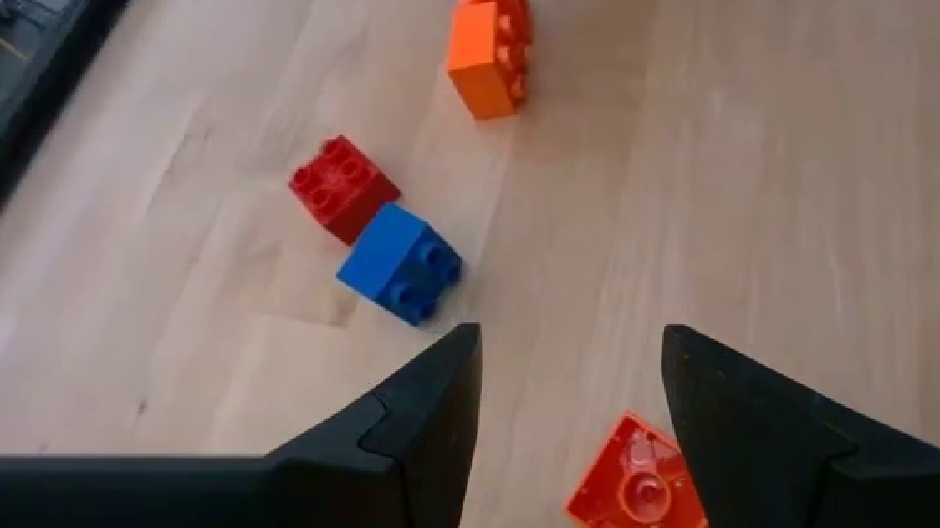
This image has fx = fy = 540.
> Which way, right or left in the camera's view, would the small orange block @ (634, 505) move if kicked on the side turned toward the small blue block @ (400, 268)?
right
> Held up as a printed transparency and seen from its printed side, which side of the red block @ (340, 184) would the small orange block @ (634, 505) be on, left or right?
right
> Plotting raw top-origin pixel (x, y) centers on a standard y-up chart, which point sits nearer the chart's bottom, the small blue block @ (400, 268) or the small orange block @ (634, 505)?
the small blue block
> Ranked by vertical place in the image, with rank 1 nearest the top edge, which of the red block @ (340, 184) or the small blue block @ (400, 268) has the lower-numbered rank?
the red block
